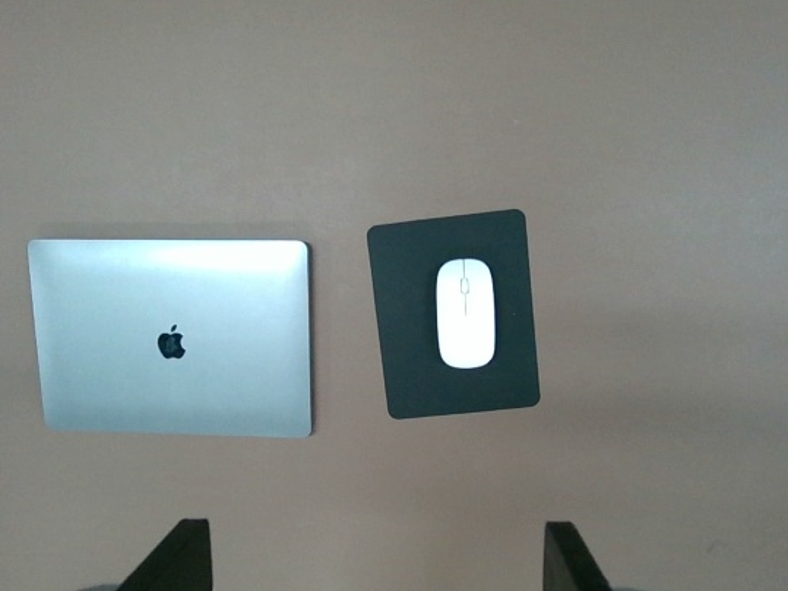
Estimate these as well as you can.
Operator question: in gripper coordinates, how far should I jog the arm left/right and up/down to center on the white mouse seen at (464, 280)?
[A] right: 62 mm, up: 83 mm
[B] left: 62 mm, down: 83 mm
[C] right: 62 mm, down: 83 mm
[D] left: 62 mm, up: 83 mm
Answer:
A
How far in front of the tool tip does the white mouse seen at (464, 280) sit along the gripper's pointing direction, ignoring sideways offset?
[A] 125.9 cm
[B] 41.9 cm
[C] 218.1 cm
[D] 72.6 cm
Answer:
B
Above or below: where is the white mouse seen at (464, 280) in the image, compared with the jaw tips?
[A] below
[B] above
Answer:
B
